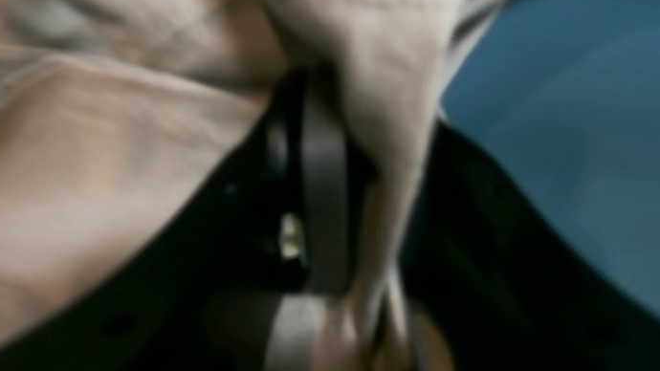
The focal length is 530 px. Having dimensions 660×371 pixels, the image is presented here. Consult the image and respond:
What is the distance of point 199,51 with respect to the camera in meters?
0.119

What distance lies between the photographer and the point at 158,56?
0.398 feet

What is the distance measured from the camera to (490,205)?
0.076 metres

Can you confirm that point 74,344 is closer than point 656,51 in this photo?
Yes

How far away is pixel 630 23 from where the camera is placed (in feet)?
0.323

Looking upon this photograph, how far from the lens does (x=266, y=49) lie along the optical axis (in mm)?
114

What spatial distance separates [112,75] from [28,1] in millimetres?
29

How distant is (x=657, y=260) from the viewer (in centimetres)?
11.1

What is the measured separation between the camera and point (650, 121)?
0.338 feet

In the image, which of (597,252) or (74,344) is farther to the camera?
(597,252)

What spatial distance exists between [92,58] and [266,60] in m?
0.043

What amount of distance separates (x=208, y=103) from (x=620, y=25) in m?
0.089

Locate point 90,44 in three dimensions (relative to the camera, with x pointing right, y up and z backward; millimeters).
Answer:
(-57, 34, -125)

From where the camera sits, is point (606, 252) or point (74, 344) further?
point (606, 252)

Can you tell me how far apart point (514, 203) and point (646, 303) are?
0.063m

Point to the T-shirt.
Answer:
[64, 107]

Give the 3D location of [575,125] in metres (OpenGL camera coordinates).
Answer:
(0.052, 0.013, -0.108)

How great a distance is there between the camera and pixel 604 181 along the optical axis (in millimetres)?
110
